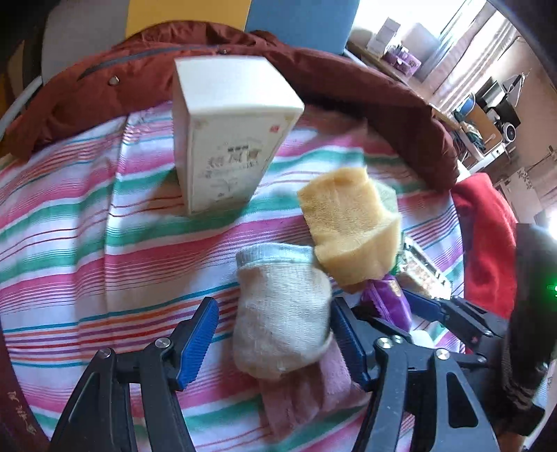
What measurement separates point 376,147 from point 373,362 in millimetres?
276

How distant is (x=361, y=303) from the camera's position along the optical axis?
13.6cm

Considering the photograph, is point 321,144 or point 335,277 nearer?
point 335,277

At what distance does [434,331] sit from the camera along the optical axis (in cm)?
17.5

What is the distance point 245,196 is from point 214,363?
0.114 meters

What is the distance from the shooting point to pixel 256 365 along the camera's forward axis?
0.097 metres

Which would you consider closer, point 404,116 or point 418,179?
point 404,116

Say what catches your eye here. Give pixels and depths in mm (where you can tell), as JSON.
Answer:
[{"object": "pink towel", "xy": [313, 393], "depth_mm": 102}, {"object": "yellow sponge", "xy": [352, 223], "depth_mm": 115}, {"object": "rolled cream sock", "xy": [282, 313], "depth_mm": 102}, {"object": "white box", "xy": [230, 139], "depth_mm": 84}, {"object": "striped cloth", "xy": [87, 243]}]

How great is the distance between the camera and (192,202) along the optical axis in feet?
0.415

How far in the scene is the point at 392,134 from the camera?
25.0 centimetres

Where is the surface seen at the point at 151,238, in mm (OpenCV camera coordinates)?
(-83, -3, 129)

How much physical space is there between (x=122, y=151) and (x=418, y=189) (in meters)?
0.363

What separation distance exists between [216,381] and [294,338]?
0.061 meters

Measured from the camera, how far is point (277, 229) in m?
0.159

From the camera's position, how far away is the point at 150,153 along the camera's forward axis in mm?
152

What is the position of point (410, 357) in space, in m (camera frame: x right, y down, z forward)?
(0.055, 0.046, 0.064)

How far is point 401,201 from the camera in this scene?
0.746 ft

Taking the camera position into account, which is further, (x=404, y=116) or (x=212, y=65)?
(x=404, y=116)
